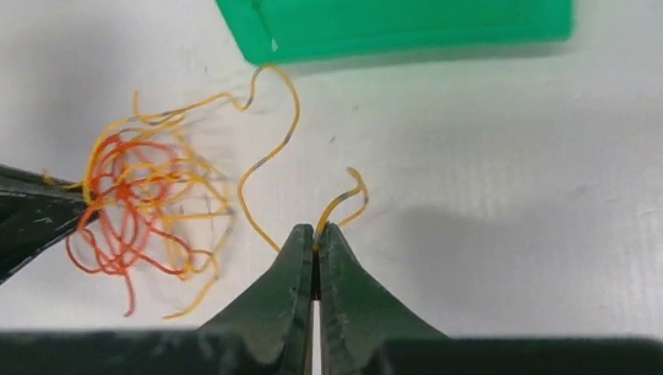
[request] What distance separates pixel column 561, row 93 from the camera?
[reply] ~19.3 centimeters
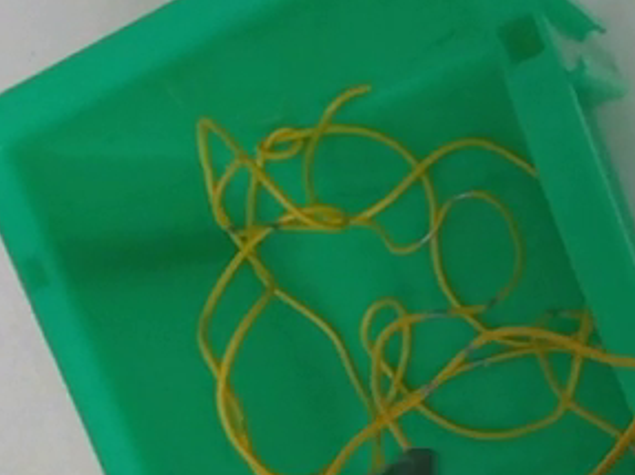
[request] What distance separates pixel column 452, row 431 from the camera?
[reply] ~25.4 centimeters
